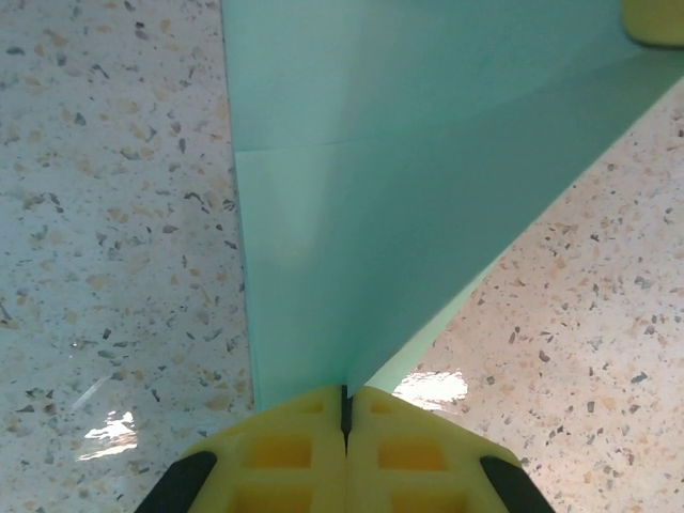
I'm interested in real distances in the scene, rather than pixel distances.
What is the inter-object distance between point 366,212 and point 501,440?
74 mm

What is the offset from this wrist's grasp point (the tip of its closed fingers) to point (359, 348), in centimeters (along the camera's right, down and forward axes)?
(0.3, -1.2, 0.6)

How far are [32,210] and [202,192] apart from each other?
0.035 meters

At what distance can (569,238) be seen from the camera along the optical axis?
0.373ft

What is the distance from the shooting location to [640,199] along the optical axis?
0.118m

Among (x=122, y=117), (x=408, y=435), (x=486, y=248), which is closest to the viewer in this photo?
(x=408, y=435)

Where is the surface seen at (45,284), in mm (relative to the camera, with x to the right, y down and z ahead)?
(-63, 6, 88)

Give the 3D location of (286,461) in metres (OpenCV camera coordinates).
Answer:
(-0.009, 0.034, 0.069)

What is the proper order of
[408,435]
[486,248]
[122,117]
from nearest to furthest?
[408,435] → [122,117] → [486,248]

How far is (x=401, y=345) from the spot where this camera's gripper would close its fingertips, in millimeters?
20

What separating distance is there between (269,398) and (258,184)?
50 mm

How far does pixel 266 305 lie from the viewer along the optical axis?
0.319 feet

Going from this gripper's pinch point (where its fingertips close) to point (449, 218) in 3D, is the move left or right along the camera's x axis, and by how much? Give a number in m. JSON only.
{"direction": "right", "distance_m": 0.026}

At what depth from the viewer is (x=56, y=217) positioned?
0.087 m

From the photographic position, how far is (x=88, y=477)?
0.303 ft

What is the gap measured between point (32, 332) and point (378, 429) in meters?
0.076

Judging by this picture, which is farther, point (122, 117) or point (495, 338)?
point (495, 338)

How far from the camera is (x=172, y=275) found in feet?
0.305

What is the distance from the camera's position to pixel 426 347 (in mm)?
107

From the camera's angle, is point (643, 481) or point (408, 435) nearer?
point (408, 435)

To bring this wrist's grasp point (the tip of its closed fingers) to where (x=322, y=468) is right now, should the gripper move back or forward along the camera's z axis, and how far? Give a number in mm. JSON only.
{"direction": "back", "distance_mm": 35}

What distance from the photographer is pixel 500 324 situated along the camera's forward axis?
11.1cm

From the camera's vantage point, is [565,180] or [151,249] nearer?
[151,249]

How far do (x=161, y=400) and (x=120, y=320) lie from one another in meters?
0.021

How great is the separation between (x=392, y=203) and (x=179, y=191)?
0.162 feet

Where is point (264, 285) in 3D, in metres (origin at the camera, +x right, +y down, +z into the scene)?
(-0.018, 0.007, 0.097)

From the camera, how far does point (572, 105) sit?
0.112 m
